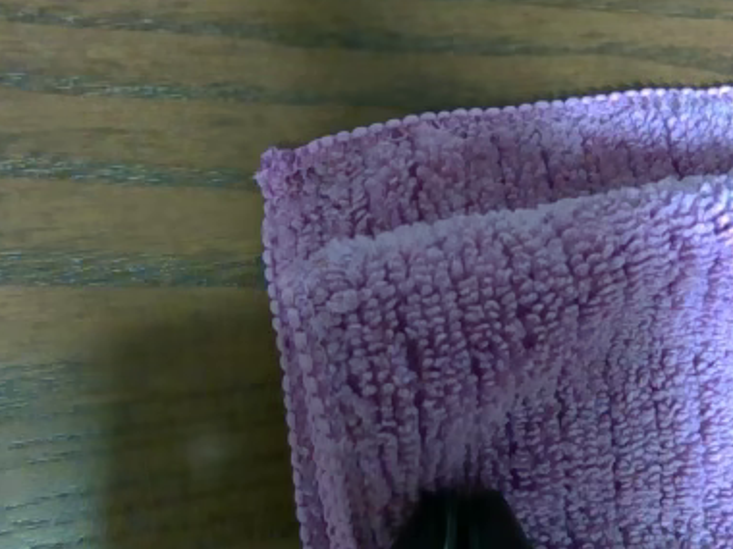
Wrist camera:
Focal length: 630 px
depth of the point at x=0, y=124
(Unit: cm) ~9.8 cm.
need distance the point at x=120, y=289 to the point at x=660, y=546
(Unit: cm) ~8.9 cm.
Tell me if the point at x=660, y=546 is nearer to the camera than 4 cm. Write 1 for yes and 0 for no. 0
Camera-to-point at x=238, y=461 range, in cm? ~9.6 cm.
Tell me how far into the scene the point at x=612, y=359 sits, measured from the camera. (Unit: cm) ~8.9 cm.
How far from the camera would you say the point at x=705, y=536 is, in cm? ~8.8 cm.
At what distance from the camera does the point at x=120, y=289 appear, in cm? ~9.7 cm.
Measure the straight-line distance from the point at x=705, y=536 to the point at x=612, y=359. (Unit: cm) ~3.2 cm.
